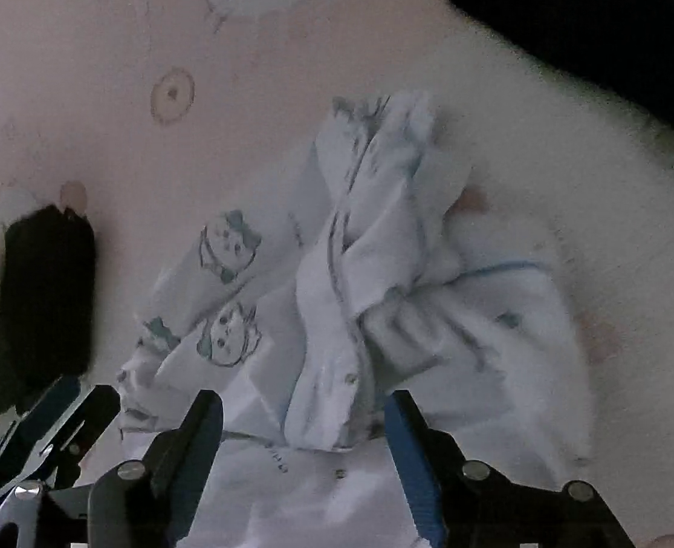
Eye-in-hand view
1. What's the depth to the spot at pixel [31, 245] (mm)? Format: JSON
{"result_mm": 328}
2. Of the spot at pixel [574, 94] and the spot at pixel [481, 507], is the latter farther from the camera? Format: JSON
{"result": false}
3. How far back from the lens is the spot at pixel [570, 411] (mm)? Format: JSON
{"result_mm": 114}
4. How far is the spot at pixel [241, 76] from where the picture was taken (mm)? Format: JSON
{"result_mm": 289}
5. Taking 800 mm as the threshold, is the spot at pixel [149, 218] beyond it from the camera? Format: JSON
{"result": false}
